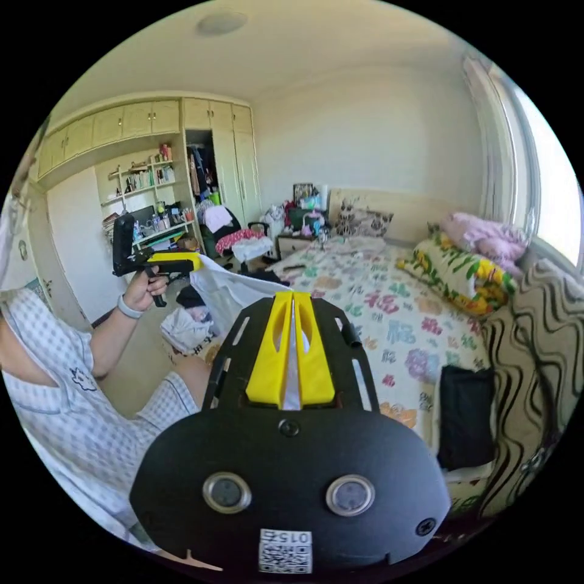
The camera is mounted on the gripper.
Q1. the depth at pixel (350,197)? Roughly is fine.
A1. Estimated at 83 inches.

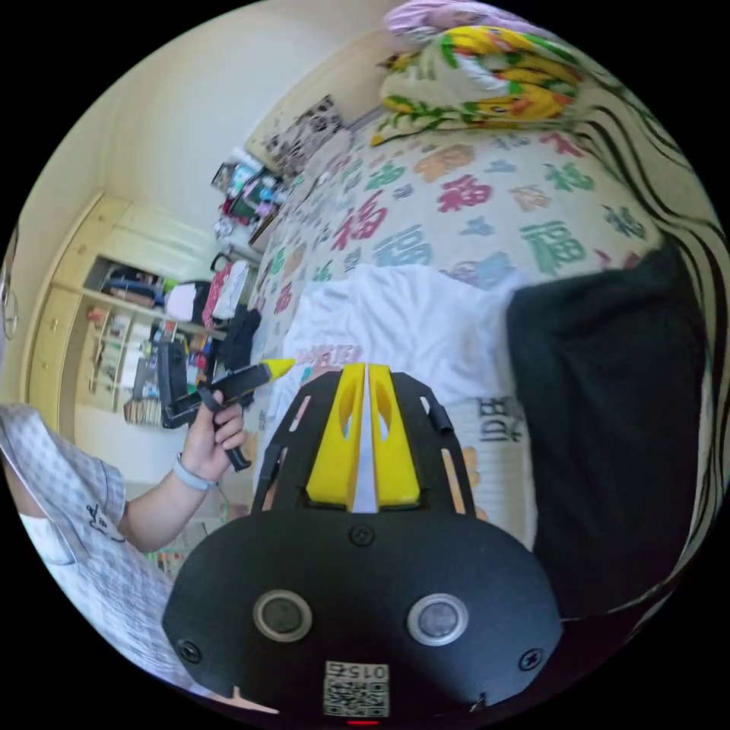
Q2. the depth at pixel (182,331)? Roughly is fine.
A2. Estimated at 82 inches.

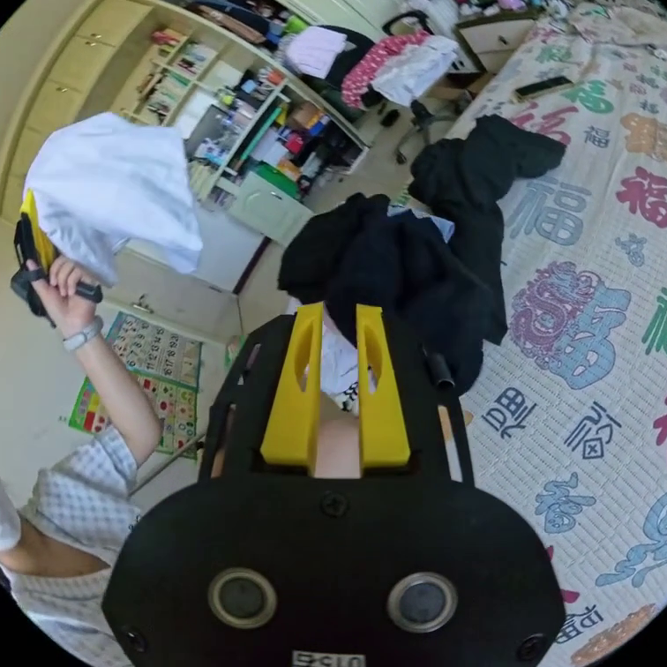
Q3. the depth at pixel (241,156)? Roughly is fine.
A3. Estimated at 65 inches.

